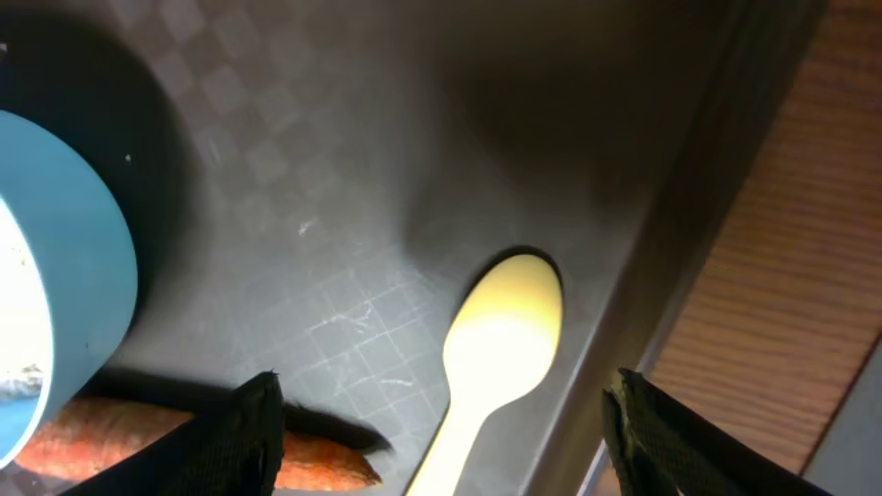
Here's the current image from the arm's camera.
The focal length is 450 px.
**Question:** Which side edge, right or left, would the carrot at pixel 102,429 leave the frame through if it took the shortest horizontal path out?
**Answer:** left

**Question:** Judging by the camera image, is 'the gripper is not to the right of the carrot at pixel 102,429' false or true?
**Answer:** false

